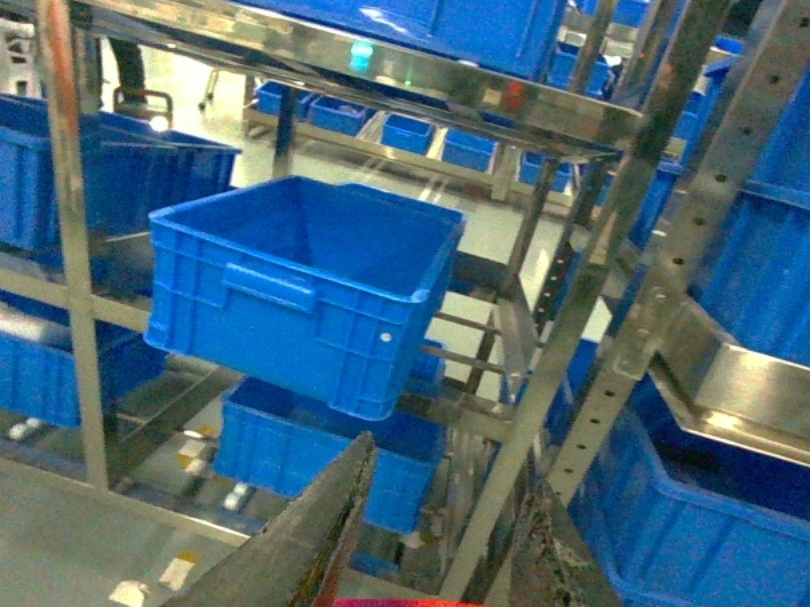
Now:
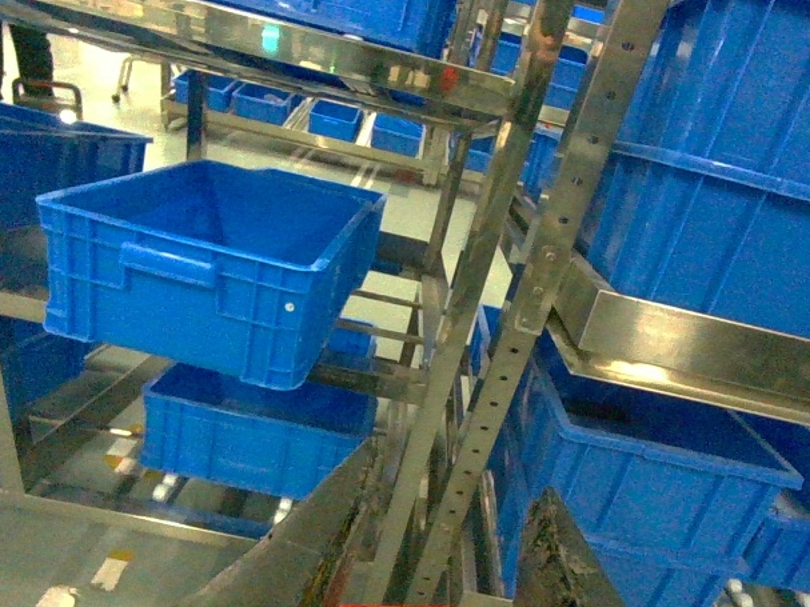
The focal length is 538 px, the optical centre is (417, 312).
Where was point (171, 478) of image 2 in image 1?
[242, 487]
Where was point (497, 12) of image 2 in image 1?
[593, 33]
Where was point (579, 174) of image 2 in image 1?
[702, 213]
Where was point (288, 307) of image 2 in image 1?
[385, 337]
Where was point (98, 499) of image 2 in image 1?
[173, 502]
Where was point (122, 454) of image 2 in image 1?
[192, 455]
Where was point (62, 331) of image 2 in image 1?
[161, 344]
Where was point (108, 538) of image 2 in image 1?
[177, 539]
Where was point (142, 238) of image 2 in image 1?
[245, 259]
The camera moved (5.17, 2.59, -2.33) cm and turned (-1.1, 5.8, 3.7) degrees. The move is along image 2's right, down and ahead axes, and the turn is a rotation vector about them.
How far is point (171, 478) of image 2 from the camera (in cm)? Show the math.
Same point in image 1: (242, 487)
Lens distortion: small
Without the rotation = (242, 487) rotated by (1.1, -5.8, -3.7) degrees = (193, 495)
Shift in x = 193 - 171 = 22 px
Pixels from centre = 193 - 417 = -224 px
Depth = (focal length × move right - pixels from centre × move ahead) / shift = (538 × 5.17 - (-224) × (-2.33)) / 22 = (2781.46 - 521.92) / 22 = 2259.54 / 22 = 102.7 cm
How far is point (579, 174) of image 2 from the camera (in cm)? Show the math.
Same point in image 1: (702, 213)
Lens distortion: small
Without the rotation = (702, 213) rotated by (1.1, -5.8, -3.7) degrees = (630, 191)
Shift in x = 630 - 579 = 51 px
Pixels from centre = 630 - 417 = 213 px
Depth = (focal length × move right - pixels from centre × move ahead) / shift = (538 × 5.17 - 213 × (-2.33)) / 51 = (2781.46 - (-496.29)) / 51 = 3277.75 / 51 = 64.3 cm
